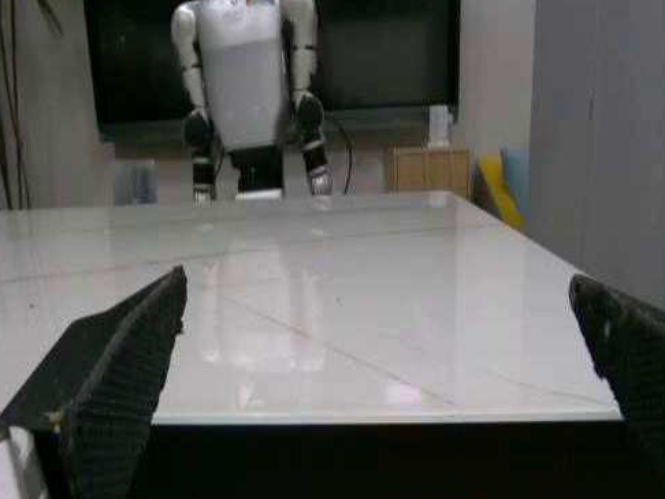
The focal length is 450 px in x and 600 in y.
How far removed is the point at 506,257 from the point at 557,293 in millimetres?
103

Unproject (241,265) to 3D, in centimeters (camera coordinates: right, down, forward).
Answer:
(-9.5, 1.3, 45.8)

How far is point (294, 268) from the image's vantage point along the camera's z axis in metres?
0.442

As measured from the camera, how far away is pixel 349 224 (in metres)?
0.647

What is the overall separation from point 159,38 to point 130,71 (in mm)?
209

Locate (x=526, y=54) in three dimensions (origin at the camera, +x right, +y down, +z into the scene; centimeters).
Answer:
(104.6, -79.1, 240.9)

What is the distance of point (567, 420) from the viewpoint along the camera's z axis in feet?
0.664

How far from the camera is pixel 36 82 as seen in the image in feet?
8.404

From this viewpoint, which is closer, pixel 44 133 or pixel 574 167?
pixel 574 167

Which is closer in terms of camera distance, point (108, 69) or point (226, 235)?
point (226, 235)

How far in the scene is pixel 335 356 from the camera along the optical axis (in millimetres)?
265

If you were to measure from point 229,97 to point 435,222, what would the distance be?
1.997 ft

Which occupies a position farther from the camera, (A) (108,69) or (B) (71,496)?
(A) (108,69)

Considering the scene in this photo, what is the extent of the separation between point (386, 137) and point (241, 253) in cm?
208.0

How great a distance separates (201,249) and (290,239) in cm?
11.1

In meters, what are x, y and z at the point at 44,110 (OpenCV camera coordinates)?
(-1.696, -0.615, 2.586)

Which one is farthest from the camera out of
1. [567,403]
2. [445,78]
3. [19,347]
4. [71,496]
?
[445,78]

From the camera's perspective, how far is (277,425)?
21.1 centimetres

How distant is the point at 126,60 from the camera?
2.385 m

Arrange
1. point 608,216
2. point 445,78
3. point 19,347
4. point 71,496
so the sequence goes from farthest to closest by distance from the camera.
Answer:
point 445,78
point 608,216
point 19,347
point 71,496

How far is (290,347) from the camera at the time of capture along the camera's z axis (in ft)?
0.904

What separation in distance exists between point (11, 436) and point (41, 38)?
10.083 ft

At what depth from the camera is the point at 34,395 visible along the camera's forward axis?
0.244 ft
